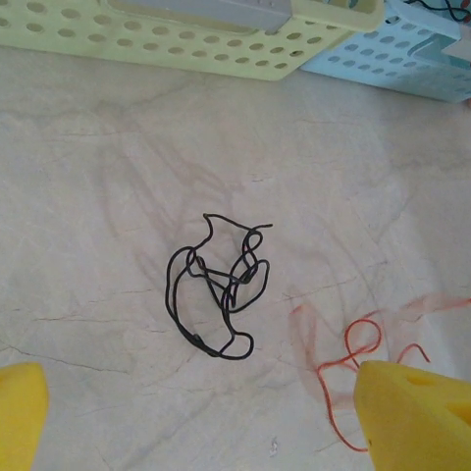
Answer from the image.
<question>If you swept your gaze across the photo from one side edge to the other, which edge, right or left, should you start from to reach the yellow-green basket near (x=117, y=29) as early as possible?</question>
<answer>left</answer>
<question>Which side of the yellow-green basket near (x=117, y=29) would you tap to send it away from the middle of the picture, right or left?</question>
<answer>right</answer>
